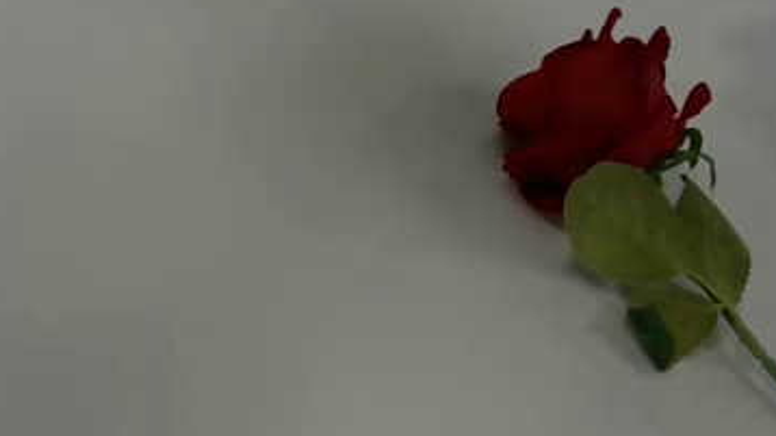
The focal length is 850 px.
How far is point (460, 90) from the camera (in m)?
0.385
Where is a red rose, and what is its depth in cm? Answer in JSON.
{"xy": [577, 109], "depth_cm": 32.9}
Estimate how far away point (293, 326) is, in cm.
29.6
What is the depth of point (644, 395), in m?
0.332
